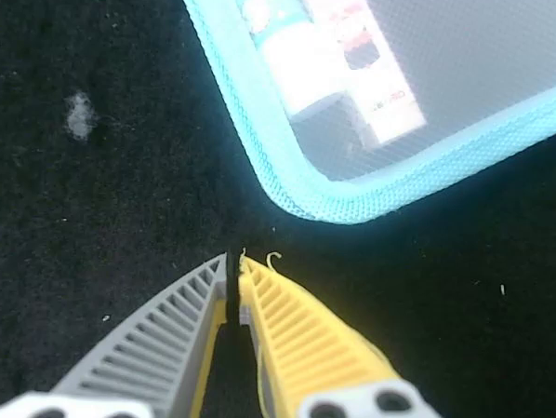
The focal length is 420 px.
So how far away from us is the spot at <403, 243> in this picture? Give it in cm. 14.0
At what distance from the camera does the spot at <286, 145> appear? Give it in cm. 11.6
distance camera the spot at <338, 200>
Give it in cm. 11.9
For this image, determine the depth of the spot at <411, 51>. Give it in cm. 13.4
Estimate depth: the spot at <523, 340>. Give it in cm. 14.0
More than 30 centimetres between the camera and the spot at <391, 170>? nope
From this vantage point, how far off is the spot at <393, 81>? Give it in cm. 12.6
